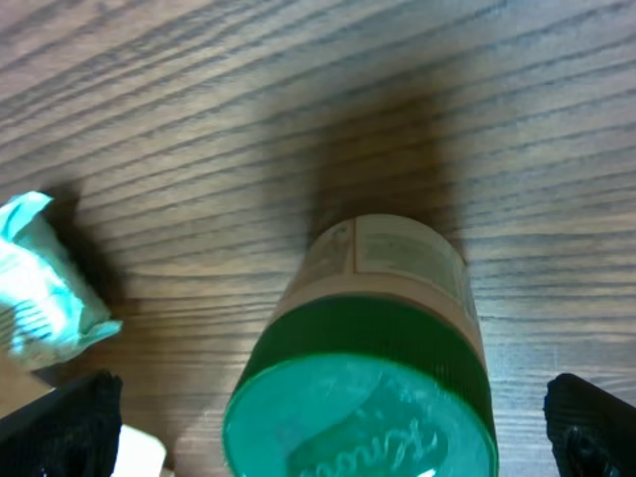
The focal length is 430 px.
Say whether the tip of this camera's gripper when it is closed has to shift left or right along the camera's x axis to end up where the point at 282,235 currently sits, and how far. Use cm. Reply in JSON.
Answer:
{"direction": "left", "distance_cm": 1.9}

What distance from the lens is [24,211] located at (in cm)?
16.6

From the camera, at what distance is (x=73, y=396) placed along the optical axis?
0.082m

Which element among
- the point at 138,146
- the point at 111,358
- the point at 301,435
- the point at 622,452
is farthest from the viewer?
the point at 111,358

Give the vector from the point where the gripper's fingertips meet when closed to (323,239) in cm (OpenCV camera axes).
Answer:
(-0.3, -3.4, 6.2)

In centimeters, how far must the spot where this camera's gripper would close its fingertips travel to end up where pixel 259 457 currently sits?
2.7

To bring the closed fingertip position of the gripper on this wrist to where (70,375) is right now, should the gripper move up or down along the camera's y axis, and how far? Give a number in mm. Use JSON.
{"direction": "down", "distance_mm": 40}

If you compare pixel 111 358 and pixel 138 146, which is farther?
pixel 111 358

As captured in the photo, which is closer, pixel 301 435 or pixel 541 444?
pixel 301 435

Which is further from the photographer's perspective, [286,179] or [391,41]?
[286,179]

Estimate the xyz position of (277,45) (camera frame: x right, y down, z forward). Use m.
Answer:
(-0.014, -0.066, 0.148)

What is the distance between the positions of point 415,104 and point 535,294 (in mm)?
87

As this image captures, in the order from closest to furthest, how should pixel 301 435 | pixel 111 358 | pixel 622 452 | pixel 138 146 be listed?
pixel 622 452 < pixel 301 435 < pixel 138 146 < pixel 111 358

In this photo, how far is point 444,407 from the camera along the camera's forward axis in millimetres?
87

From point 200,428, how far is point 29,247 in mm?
129

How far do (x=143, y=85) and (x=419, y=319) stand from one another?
134 millimetres

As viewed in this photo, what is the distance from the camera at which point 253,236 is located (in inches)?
7.07

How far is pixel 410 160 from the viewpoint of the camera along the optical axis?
153 mm

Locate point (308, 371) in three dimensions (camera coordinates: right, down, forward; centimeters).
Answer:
(-0.2, 2.8, 9.1)

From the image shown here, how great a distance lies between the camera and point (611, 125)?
0.134 meters

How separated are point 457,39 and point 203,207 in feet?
0.374

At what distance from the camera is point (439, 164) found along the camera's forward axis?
15.1 cm

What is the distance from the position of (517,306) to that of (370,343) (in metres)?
0.103

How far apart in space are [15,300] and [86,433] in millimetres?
112

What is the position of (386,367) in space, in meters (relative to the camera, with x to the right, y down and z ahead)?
(0.014, 0.026, 0.087)

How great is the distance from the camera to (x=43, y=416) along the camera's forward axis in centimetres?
7.4

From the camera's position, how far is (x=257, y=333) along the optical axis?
200 millimetres
